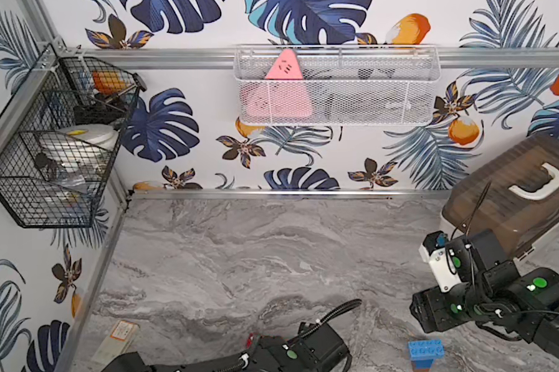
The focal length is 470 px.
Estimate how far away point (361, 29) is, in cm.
92.8
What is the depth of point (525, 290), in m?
0.547
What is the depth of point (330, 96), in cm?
97.0
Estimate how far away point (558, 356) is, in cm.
52.7
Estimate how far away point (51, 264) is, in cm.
97.1
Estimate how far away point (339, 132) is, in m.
1.135
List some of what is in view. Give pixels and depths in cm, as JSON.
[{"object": "black wire basket", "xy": [49, 160], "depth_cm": 83.8}, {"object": "white object in basket", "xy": [81, 152], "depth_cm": 82.5}, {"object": "white wire shelf basket", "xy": [336, 84], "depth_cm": 103.8}, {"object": "pink triangle object", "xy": [283, 90], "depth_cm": 93.8}]
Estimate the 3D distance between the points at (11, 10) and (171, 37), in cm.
27.6
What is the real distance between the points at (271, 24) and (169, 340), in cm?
67.8
